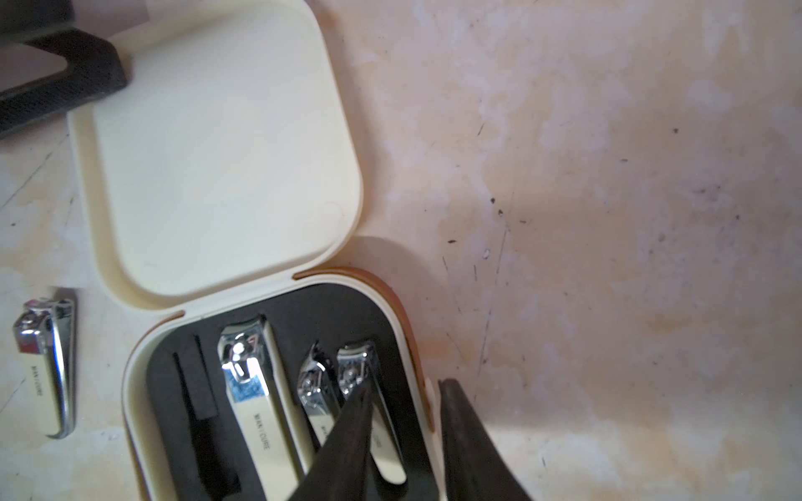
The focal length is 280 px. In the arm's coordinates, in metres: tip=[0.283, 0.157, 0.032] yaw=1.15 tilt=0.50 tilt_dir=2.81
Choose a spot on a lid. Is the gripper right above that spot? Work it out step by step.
Lid: pixel (226, 143)
Spot straight below the gripper: (404, 386)
Gap right in the image: about -0.074 m
Gap up in the image: about 0.090 m
Image right, in the arm's axes = (cos(yaw), sin(yaw)) = (cos(1.15), sin(1.15)) = (0.408, 0.913)
Image up, in the arm's axes = (-sin(yaw), cos(yaw)) = (-0.913, 0.408)
Move = gap right * image right + gap up * image up = -0.074 * (0.408, 0.913) + 0.090 * (-0.913, 0.408) = (-0.112, -0.031) m
Goal = tip + move = (0.283, 0.157) + (-0.112, -0.031) = (0.171, 0.126) m
Distance to move = sqrt((-0.112)^2 + (-0.031)^2) = 0.116 m
Lined up (within 0.02 m)? 0.116 >= 0.02, so no
